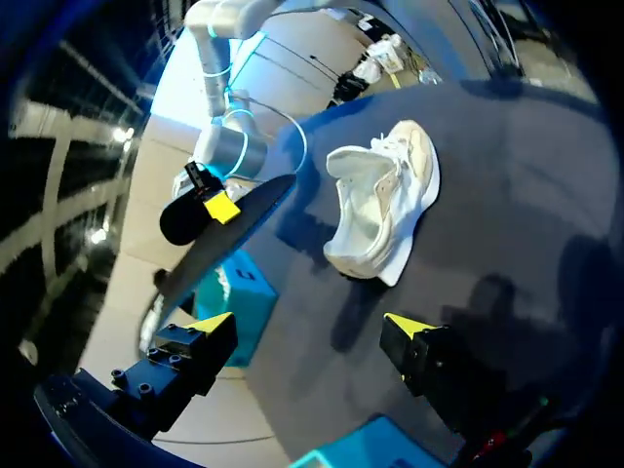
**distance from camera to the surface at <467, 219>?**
23.1 cm

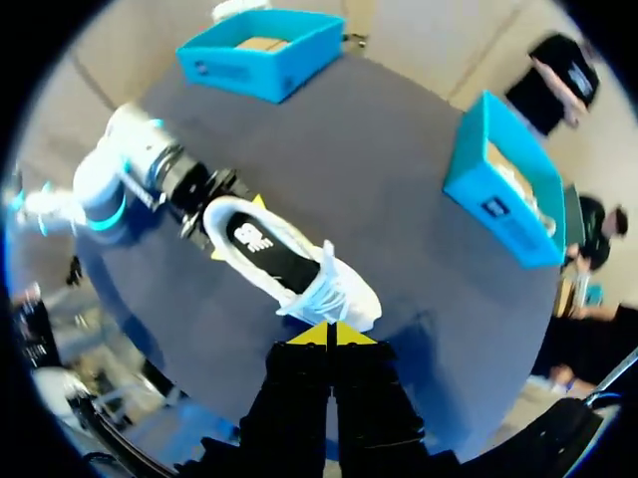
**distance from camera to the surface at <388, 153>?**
39.3 cm

